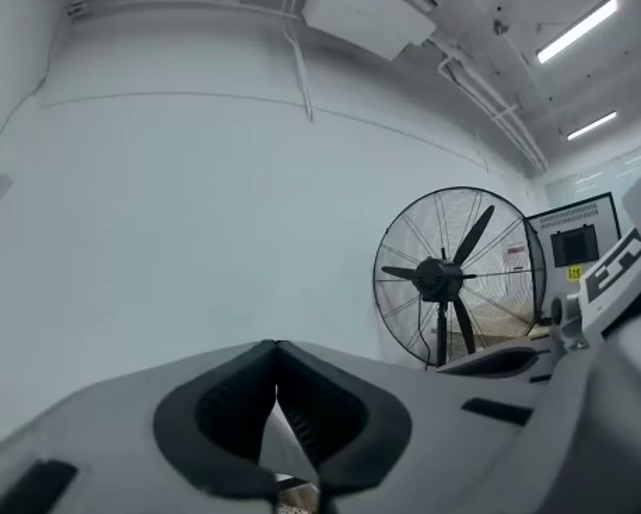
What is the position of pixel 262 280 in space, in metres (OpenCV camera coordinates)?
(-0.264, 0.113, 0.945)

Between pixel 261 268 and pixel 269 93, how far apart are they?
3.697 ft

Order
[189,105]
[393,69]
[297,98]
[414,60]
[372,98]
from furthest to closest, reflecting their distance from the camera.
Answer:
[414,60]
[393,69]
[372,98]
[297,98]
[189,105]

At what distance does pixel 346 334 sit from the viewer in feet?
3.669

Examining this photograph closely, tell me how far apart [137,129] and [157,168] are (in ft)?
0.943

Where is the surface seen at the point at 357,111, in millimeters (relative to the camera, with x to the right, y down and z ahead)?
(330, -1116, 1444)

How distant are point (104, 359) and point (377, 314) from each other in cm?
138.2

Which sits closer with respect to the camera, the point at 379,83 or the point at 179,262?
the point at 179,262

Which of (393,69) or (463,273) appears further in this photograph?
(393,69)

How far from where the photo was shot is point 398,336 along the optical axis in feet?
3.614

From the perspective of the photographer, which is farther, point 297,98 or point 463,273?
point 297,98

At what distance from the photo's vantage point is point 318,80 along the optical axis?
4.345 ft

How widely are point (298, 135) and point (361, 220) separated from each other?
0.645 m

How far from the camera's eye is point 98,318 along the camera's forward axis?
57.6 centimetres

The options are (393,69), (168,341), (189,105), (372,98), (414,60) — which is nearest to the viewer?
(168,341)

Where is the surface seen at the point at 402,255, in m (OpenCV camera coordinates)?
(0.443, -0.004, 1.145)

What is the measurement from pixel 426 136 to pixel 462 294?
169.6 cm

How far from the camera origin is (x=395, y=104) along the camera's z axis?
172.8 centimetres

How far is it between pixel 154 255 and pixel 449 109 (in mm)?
3634

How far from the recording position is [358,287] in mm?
1192

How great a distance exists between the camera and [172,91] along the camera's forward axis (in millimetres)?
809

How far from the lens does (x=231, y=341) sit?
84.5 cm

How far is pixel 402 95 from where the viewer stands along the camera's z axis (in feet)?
6.026
